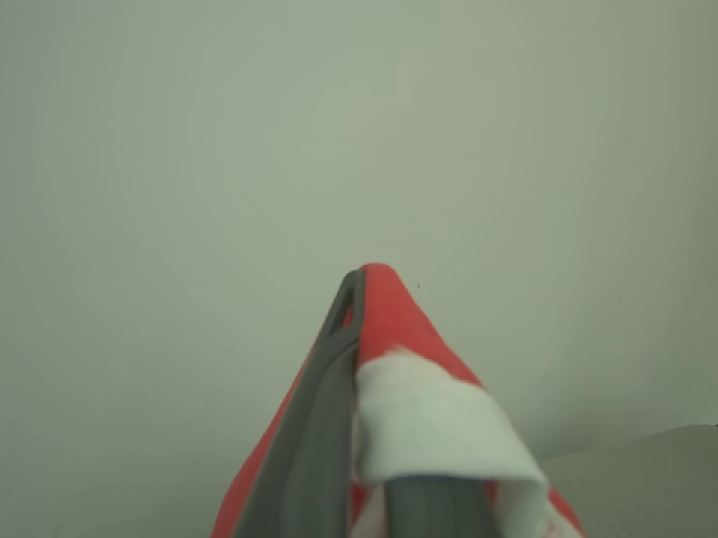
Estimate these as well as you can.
Query: Work out how far the point at (250, 350) is from the point at (659, 28).
A: 33.0 in B: 16.3 in C: 8.1 in D: 66.7 in
Result: A
Query: The point at (289, 365) — depth?
A: 23.7 in B: 44.3 in
Result: A
Query: Which lies at a shorter distance from the camera: the point at (644, 394) or the point at (659, 28)?
A: the point at (659, 28) B: the point at (644, 394)
Result: A
Query: What depth would a depth sensor at the camera report for the point at (1, 320)?
A: 12.3 in B: 19.2 in C: 29.9 in D: 46.7 in
Result: B
Query: What's the z-distance of the point at (236, 295) from the camera?
A: 22.0 in B: 33.0 in C: 14.7 in
Result: A
Query: How far is the point at (644, 394) to the point at (289, 365)?
A: 30.9 in B: 14.5 in
Result: A
